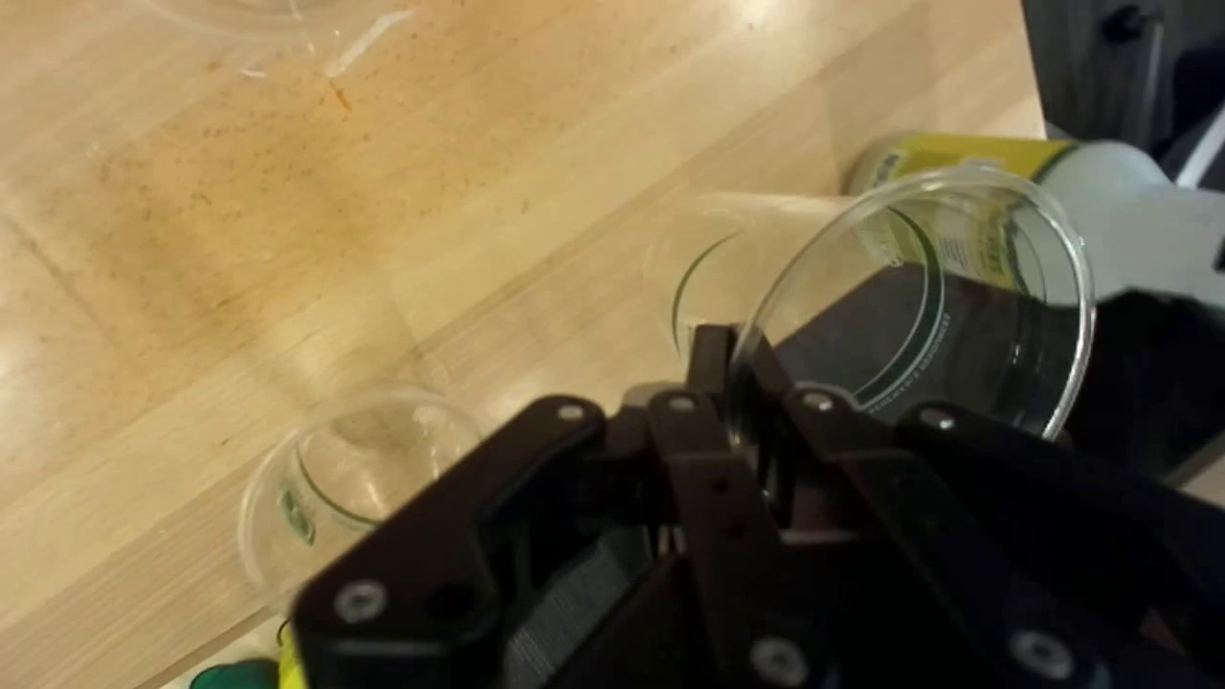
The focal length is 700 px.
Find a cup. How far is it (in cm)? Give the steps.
Location: (371, 448)
Endpoints: (242, 562), (434, 394)
Span in pixels = sqrt((434 - 242)^2 + (562 - 394)^2) = 255 px
Actual span ≈ 11.8 cm
Distance from the camera = focal length * actual span / span in pixels = 700 * 11.8 / 255 = 32.4 cm
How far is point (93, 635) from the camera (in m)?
0.317
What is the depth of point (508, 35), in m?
0.298
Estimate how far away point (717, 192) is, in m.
0.354
